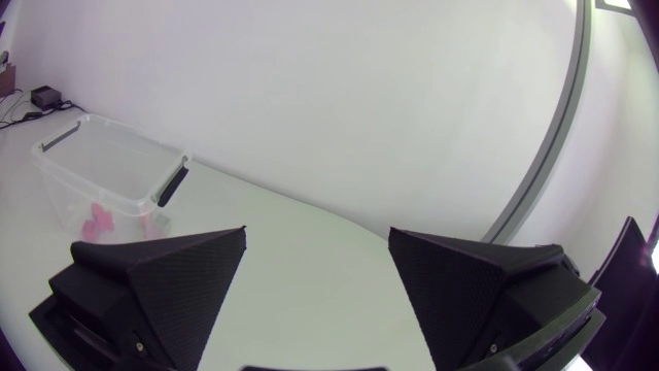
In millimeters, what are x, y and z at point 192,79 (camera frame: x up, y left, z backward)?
(260, 354, -542)

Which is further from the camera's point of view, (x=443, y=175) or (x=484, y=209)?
(x=484, y=209)

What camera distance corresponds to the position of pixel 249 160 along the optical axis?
2.123ft

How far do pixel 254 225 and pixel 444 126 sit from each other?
0.57 metres

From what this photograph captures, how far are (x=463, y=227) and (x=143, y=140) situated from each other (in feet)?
3.81

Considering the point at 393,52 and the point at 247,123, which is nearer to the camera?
the point at 393,52

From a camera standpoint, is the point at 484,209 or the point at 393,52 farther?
the point at 484,209

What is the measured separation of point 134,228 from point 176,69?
50.0 cm

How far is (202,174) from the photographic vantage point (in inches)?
23.36

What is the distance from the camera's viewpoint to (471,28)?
455 mm

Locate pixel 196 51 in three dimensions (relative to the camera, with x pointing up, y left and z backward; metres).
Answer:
(0.331, 0.335, -0.506)

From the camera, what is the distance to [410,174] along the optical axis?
657 millimetres

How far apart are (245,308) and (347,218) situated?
45.8cm

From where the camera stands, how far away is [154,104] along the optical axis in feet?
1.87

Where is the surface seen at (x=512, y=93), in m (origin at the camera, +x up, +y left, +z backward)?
(0.255, -0.609, -0.523)

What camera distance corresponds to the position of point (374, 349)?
33.2 cm

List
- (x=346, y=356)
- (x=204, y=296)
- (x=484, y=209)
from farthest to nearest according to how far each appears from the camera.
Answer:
(x=484, y=209) → (x=346, y=356) → (x=204, y=296)

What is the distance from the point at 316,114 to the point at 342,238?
329mm

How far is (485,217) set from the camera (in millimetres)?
725

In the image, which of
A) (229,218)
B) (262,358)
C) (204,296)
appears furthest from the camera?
(229,218)

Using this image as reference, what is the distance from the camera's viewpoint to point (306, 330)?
0.33m

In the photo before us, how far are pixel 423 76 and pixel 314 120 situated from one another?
0.31 m

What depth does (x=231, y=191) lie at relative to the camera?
1.934ft
